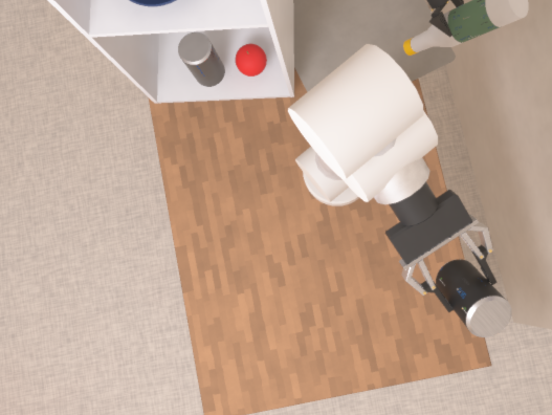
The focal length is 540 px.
Question: Is pixel x=132, y=93 nearer the camera than the bottle located at x=475, y=18 is? (Y/N)
Answer: N.

Question: Which is closer: pixel x=533, y=202, the can located at x=201, y=59?
Answer: The can located at x=201, y=59.

Question: Any idea how far the can located at x=201, y=59 is from the bottle located at x=475, y=18 in mm?
Answer: 497 millimeters.

Question: Pixel x=56, y=0 vs pixel x=208, y=46, which is nearer the lens?
Answer: Pixel x=56, y=0.

Question: Pixel x=132, y=93 and pixel x=225, y=99: distance in mm?
Answer: 982 millimeters.

Question: Estimate how far pixel x=176, y=47 lies from pixel x=168, y=38 in the physical scene. I need it in mm.
Answer: 30 millimeters.

Question: How far into the scene is pixel x=176, y=47, counting from the camera in mm?
Answer: 1196 millimeters.

